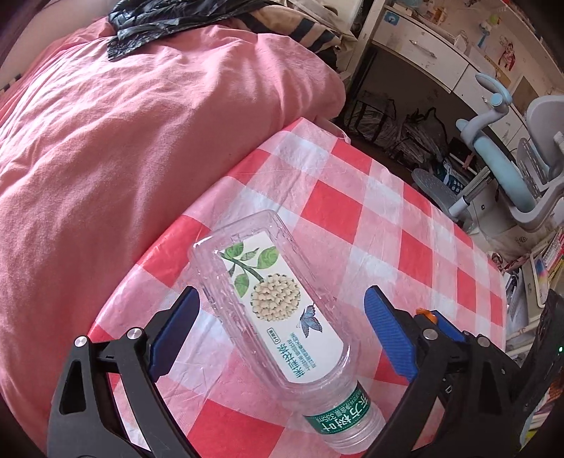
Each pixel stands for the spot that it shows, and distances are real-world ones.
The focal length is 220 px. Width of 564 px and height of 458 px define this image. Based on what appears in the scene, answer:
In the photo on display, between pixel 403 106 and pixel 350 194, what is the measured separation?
1370mm

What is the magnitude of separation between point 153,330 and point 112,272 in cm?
8.9

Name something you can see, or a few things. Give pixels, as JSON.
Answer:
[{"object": "empty bottle", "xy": [279, 317]}]

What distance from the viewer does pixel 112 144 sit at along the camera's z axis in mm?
129

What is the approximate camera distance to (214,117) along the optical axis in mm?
189

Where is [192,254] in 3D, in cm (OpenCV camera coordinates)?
(-6.3, 1.9, 14.8)

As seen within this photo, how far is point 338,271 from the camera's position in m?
0.175

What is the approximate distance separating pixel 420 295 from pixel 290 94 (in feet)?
1.024

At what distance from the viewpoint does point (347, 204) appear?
21.6cm

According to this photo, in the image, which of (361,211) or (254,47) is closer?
(361,211)

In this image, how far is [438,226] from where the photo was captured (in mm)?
247

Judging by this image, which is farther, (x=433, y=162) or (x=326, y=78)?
(x=433, y=162)

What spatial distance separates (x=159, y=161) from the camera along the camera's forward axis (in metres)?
0.153

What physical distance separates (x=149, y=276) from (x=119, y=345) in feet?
0.264

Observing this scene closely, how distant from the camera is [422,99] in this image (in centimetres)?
98.8

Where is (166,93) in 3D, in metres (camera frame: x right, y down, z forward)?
(-0.118, -0.140, 0.170)

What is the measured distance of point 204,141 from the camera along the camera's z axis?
0.181 meters

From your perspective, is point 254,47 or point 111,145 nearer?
point 111,145
